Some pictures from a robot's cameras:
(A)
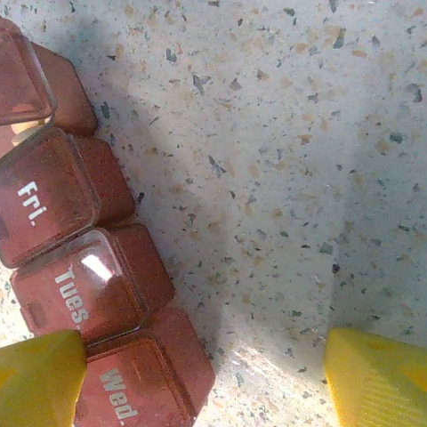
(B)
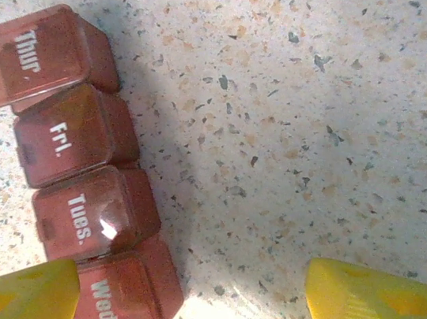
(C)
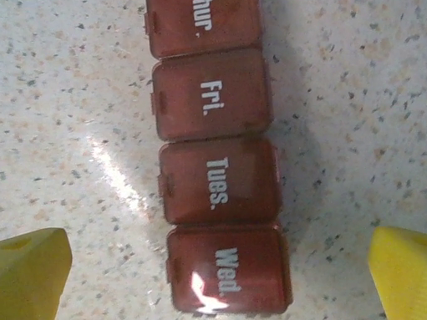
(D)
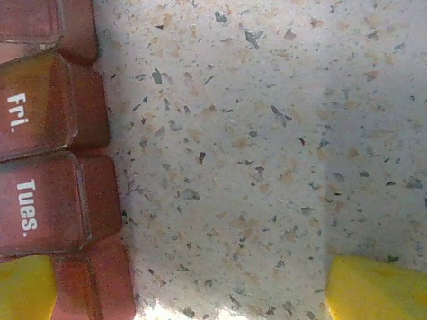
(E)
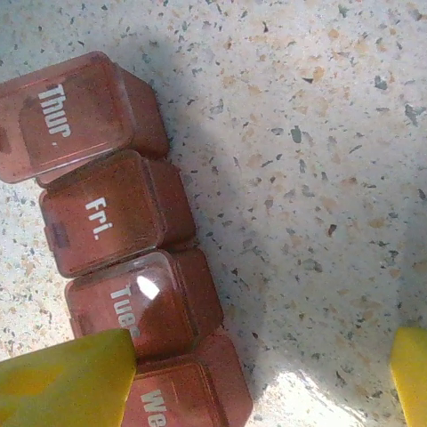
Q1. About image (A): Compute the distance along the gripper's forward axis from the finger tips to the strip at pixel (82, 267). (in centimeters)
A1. Close to 0.8 centimetres.

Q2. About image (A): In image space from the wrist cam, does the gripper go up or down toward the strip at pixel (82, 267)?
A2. The answer is up.

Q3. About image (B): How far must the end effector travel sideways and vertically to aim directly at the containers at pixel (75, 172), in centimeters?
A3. It needs 3.9 centimetres left and 2.2 centimetres up.

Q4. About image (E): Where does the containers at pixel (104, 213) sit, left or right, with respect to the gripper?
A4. Easy: left.

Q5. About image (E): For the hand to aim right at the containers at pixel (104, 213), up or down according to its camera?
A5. The answer is up.

